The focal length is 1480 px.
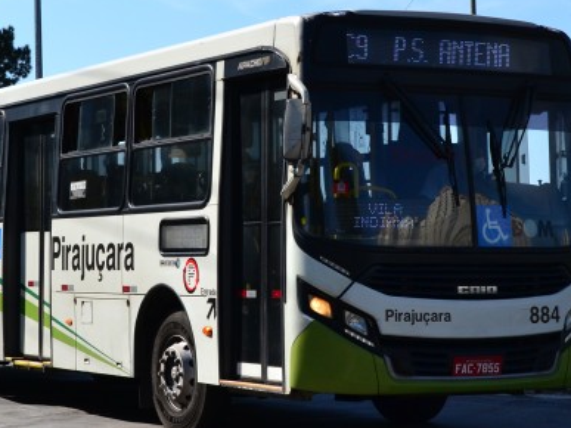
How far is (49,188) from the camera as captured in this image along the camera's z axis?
48.0ft

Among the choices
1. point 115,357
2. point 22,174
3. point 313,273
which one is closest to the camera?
point 313,273

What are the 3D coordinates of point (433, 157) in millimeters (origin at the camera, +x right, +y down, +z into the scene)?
(1058, -408, 10699)

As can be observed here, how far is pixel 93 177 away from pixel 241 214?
2.66 metres

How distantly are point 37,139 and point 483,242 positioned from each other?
19.3 feet

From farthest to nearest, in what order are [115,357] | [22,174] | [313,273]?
[22,174] → [115,357] → [313,273]

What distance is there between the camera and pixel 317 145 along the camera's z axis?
10.5 metres

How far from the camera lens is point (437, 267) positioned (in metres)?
10.5

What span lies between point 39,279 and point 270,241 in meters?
4.47

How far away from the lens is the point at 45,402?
15.6 m

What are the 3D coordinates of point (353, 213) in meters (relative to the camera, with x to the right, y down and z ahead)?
(0.48, -0.01, 10.46)

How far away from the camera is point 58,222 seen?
14.2 metres

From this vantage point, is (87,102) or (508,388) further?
(87,102)

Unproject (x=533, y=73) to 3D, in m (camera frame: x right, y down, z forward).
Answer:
(1.88, -1.07, 11.35)

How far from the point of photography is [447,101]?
10908 mm

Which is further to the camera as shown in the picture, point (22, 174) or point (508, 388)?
point (22, 174)

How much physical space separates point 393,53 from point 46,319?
5255 mm

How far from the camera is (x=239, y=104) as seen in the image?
1148 cm

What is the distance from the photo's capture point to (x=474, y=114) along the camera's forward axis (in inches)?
432

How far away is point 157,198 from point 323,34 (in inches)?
96.9

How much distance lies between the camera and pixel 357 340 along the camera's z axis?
1028 centimetres

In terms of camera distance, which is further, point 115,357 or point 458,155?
point 115,357

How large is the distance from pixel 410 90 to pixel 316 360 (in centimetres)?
209
